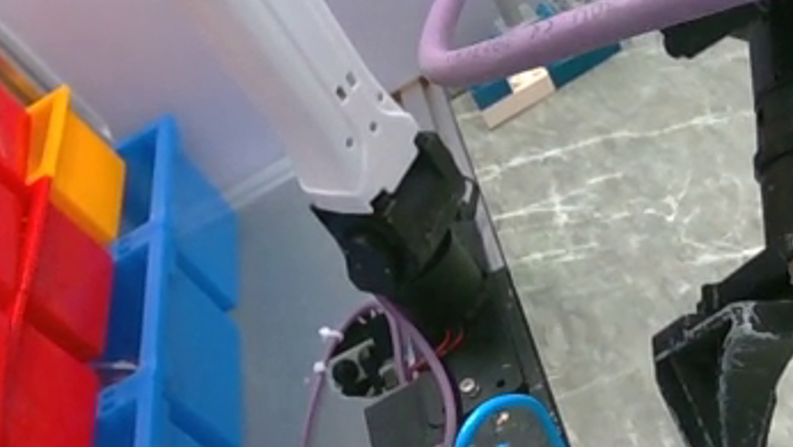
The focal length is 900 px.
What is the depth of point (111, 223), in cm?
68.9
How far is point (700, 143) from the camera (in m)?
0.643
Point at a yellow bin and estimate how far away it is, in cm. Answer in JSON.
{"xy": [85, 170], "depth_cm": 68.2}
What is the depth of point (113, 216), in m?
0.699
